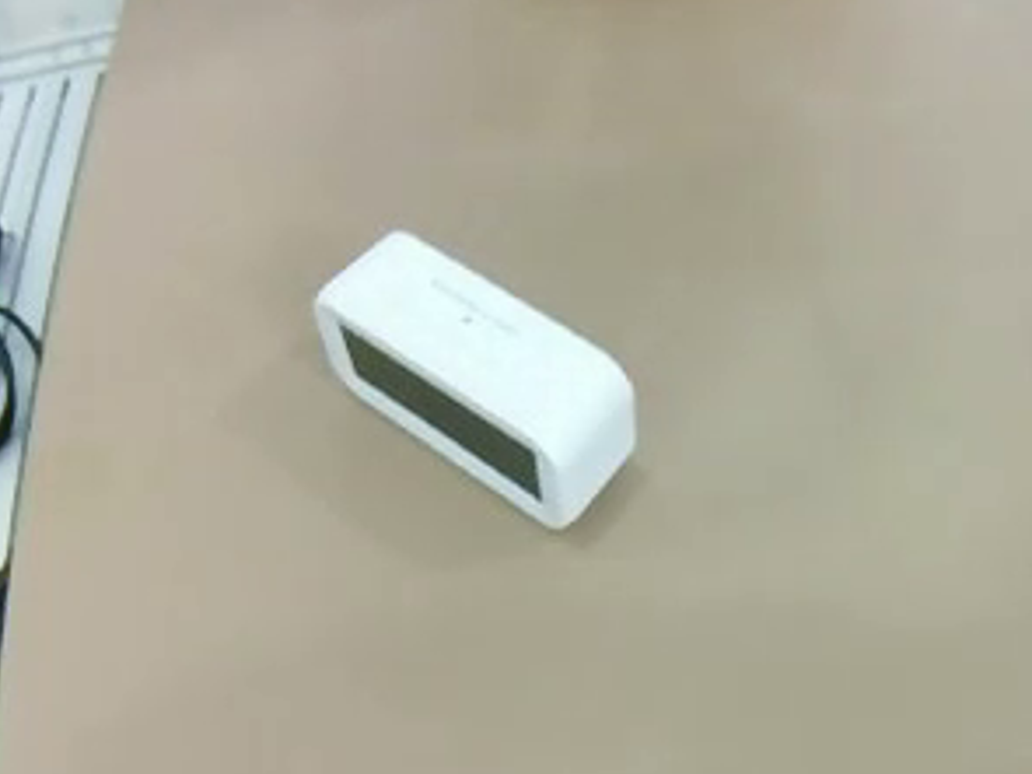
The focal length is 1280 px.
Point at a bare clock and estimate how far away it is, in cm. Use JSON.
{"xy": [477, 379], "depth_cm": 48.2}
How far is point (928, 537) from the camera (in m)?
0.529
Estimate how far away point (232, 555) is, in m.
0.527
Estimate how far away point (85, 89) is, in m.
0.859
